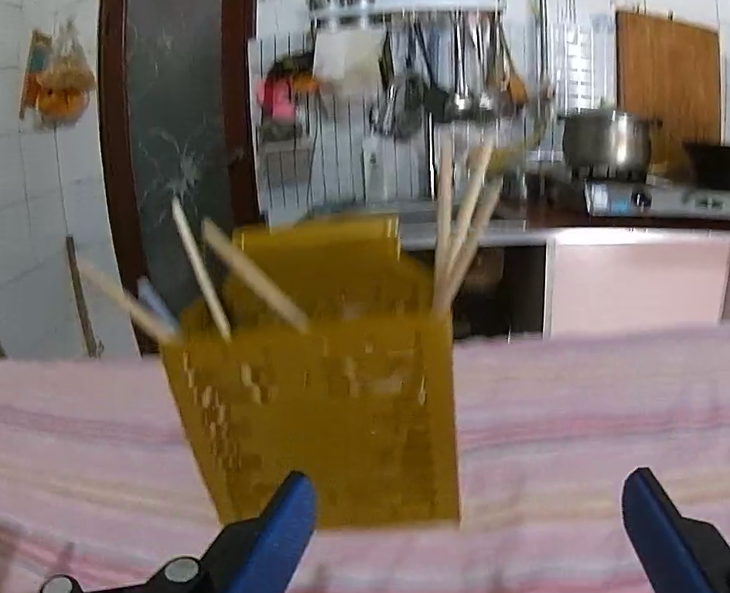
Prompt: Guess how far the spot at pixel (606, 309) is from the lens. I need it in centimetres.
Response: That's 105.9 cm.

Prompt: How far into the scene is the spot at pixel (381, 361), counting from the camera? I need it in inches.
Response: Estimated at 9.0 in.

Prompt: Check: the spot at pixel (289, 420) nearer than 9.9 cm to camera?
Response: No

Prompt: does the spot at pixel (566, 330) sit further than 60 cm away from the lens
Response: Yes

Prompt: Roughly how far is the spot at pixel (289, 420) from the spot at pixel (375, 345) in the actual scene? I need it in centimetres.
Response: It's about 6.3 cm.

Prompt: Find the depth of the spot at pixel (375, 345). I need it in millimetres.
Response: The camera is 227 mm from the spot at pixel (375, 345).

